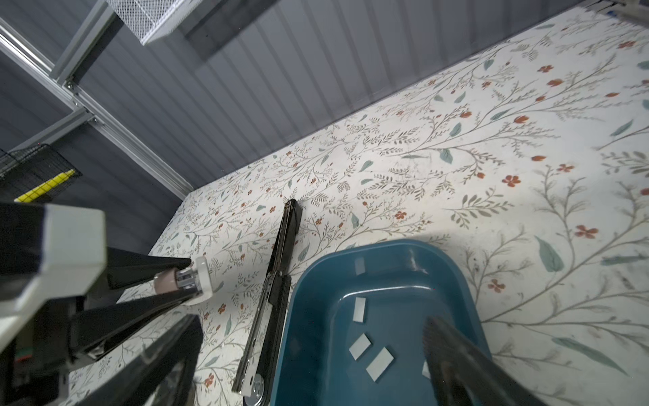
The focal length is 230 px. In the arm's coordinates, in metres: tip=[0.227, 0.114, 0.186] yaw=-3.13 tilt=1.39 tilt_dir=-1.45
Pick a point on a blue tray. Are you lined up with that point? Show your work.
Blue tray: pixel (411, 282)
Going straight down, the gripper lands: below the image
Offset right in the image ≈ 0.031 m
Offset up in the image ≈ 0.093 m
Image right, in the arm's axes = (cos(yaw), sin(yaw)) = (cos(-3.13), sin(-3.13)) = (-1.000, -0.012)
Image up, in the arm's axes = (-sin(yaw), cos(yaw)) = (0.012, -1.000)
Move = offset right · image right + offset up · image up = 0.031 · (-1.000, -0.012) + 0.093 · (0.012, -1.000) = (-0.030, -0.093) m
Goal = tip + move = (0.227, 0.114) + (-0.030, -0.093) = (0.197, 0.021) m
Distance to move = √((-0.030)² + (-0.093)²) = 0.098 m
Lined up (within 0.02 m)? 0.098 ≥ 0.02, so no
